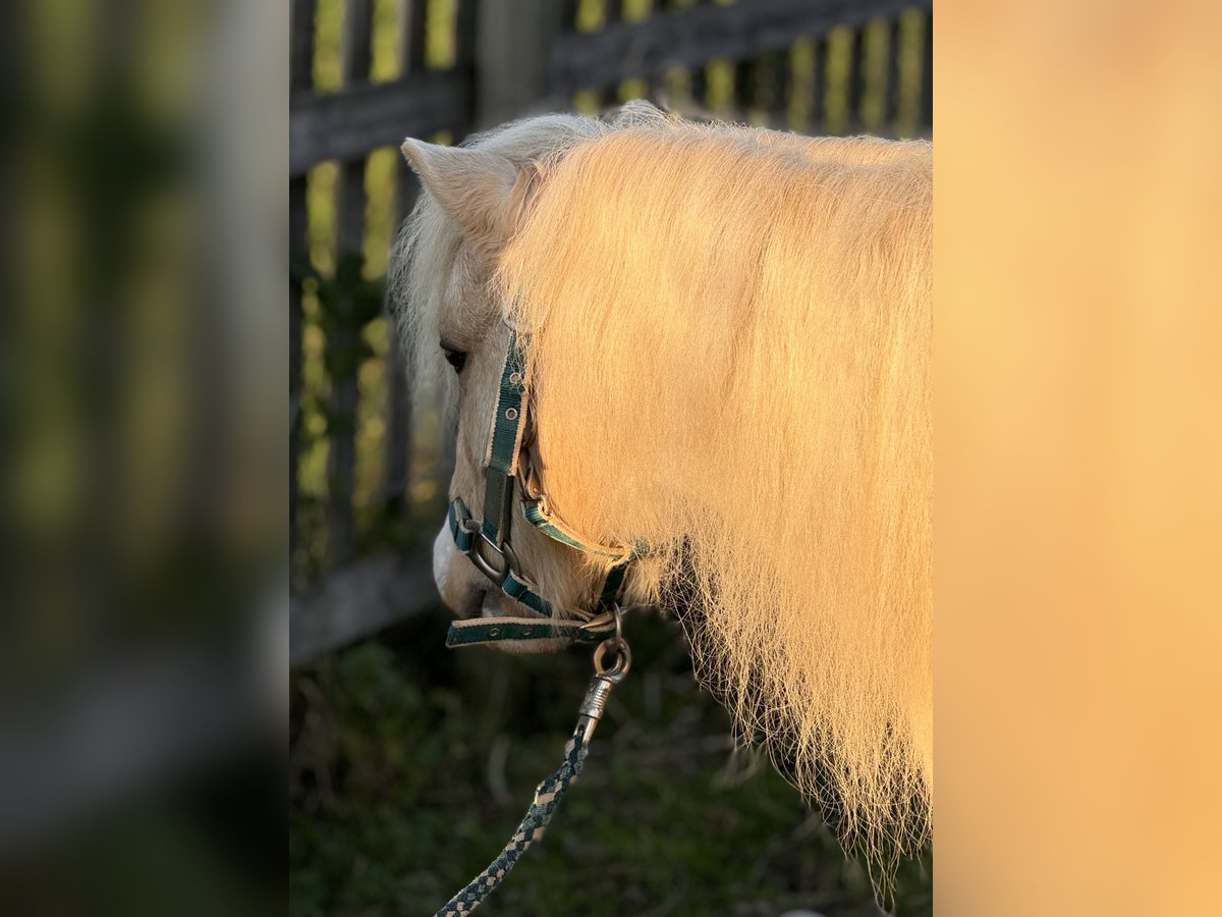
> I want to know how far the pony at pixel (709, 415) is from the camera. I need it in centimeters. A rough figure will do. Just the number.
160
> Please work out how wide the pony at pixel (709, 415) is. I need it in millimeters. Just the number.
515
